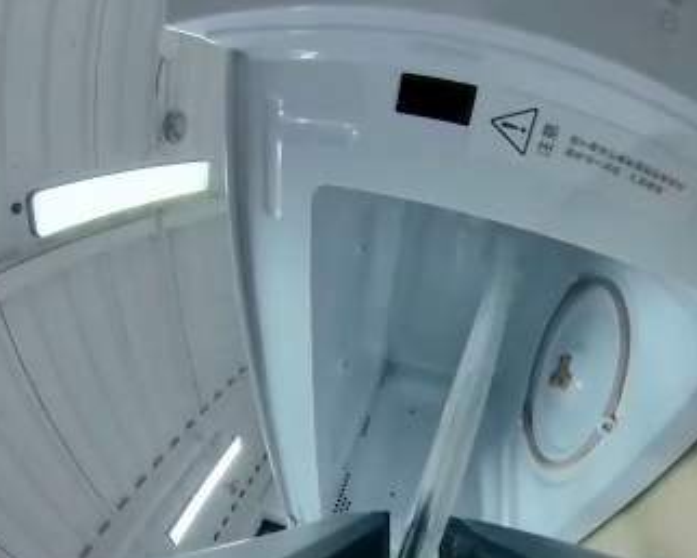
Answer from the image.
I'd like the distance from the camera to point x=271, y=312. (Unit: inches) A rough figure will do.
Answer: 6 in from the camera.
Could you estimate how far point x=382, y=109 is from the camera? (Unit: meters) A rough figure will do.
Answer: Roughly 0.10 m.
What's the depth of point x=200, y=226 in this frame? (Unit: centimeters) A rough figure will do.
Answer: Roughly 272 cm.
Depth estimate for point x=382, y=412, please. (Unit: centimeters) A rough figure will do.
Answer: The depth is 39 cm.
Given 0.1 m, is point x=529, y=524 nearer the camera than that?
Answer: nope
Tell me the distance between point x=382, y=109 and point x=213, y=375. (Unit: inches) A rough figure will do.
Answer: Looks like 137 in.
